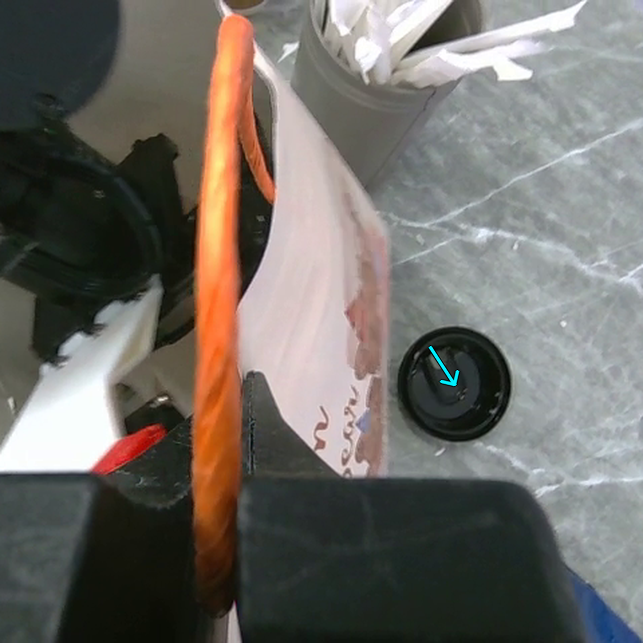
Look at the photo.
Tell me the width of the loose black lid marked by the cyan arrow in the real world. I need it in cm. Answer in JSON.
{"result_cm": 9.0}
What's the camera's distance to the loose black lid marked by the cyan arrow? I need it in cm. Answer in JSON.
{"result_cm": 42.4}
